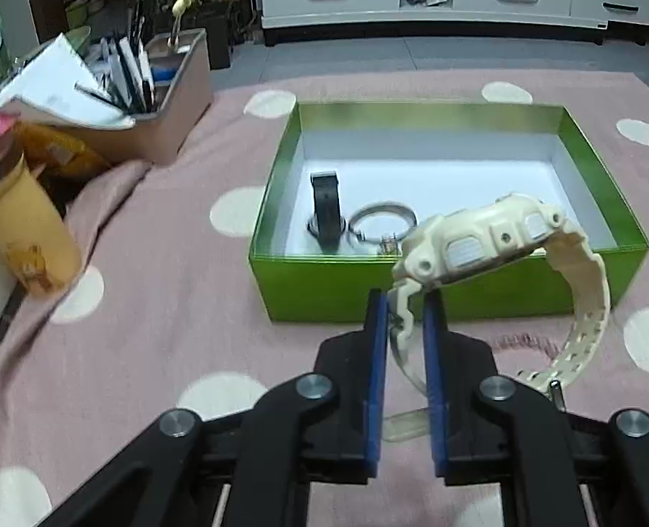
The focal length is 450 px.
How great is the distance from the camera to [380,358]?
95 mm

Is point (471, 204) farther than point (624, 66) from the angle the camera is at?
No

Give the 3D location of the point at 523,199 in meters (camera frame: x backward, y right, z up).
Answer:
(-0.105, 0.051, 0.016)

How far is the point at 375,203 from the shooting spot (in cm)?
40.4

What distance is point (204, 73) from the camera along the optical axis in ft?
1.791

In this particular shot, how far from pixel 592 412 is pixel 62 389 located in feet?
1.278

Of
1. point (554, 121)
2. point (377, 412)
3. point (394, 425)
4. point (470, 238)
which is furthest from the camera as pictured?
point (554, 121)

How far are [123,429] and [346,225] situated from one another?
0.255m

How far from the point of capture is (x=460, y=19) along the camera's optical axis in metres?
1.683

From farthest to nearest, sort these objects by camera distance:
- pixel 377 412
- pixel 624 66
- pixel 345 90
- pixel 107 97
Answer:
1. pixel 624 66
2. pixel 345 90
3. pixel 107 97
4. pixel 377 412

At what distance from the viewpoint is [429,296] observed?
11.5 cm

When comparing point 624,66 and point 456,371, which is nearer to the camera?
point 456,371

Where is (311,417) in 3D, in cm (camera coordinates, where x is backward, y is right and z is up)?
(-8.0, -0.3, -2.9)

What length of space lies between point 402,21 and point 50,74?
166.1 centimetres

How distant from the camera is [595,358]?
0.279 metres

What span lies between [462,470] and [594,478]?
0.024 m

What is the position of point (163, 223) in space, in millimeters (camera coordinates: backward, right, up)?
(-421, -160, 34)

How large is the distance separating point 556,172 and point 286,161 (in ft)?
0.914

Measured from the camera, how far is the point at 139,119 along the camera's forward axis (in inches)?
17.25

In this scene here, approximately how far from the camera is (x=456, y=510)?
0.230 meters

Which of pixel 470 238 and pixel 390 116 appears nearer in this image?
pixel 470 238

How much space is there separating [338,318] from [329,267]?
6.0 cm

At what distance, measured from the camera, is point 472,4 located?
1628 mm
